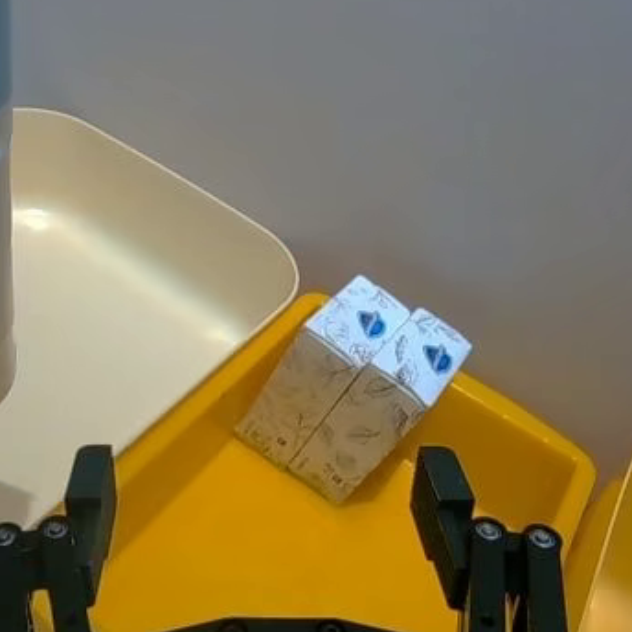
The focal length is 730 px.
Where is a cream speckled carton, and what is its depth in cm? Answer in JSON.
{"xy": [342, 335], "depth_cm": 34.8}
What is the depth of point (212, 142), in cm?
44.1
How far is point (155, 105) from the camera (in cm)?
45.4
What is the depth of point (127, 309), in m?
0.482
